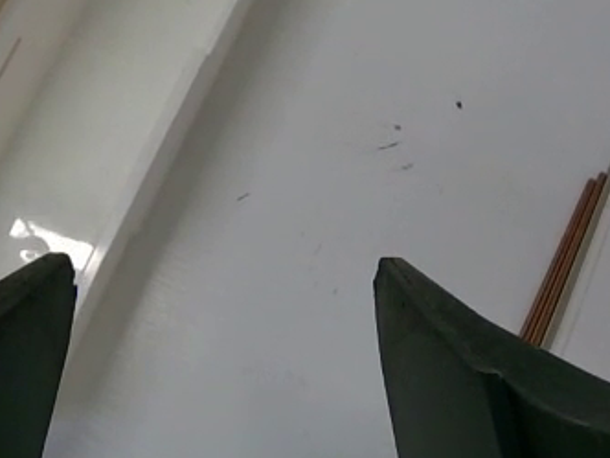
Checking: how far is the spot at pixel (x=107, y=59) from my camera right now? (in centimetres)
Somewhere near 38 cm.

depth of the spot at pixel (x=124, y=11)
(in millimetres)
I'd estimate 381 mm.

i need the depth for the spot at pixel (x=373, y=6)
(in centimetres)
Close to 39 cm.

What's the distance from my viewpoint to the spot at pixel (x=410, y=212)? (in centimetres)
Depth: 38 cm.

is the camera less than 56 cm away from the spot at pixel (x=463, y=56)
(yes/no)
yes

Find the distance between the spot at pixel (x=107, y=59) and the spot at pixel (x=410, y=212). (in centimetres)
Somewhere around 18 cm.

